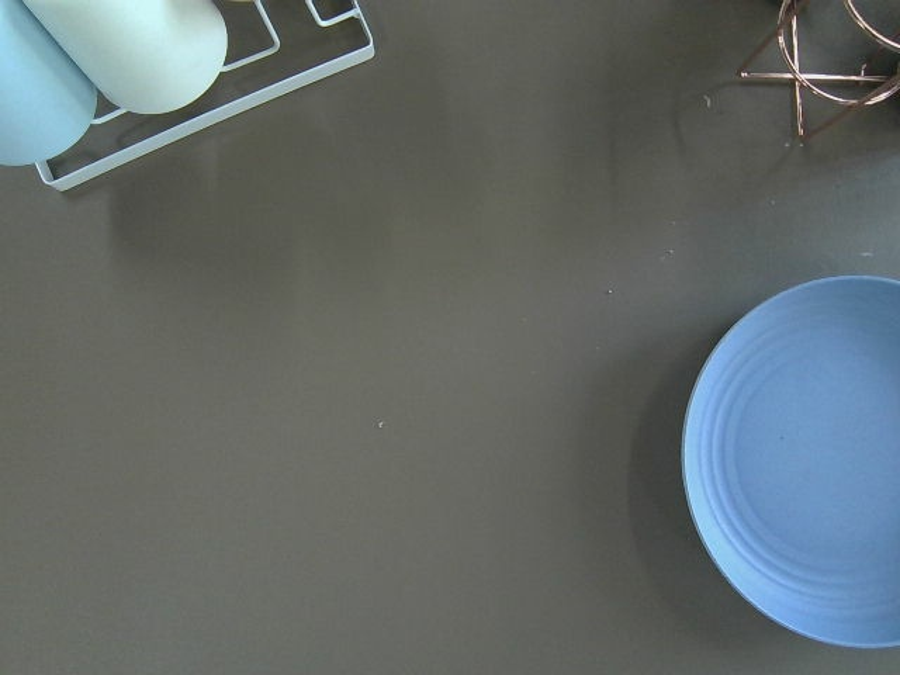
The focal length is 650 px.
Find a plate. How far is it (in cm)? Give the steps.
Location: (807, 464)
Edges: (790, 288), (790, 629)
Apparent span = 629 - 288 = 341 px
Real span ~ 20.7 cm
Depth = focal length * real span / apparent span = 650 * 20.7 / 341 = 39.5 cm
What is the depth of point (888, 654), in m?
0.417
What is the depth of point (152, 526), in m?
0.405
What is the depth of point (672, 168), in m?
0.434
